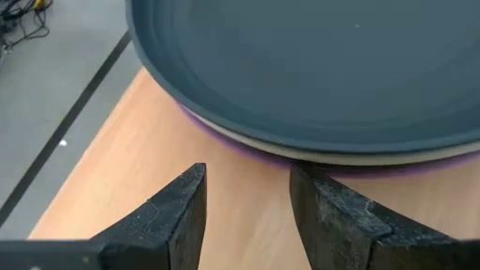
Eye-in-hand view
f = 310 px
Query: Relative to the gripper, where exactly is the dark grey plate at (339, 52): left/right, above/below, ahead/behind? Use a full sentence.
Result: To bring the fingertips to the dark grey plate, the gripper must move 43 mm to the right, 38 mm up and 52 mm forward.
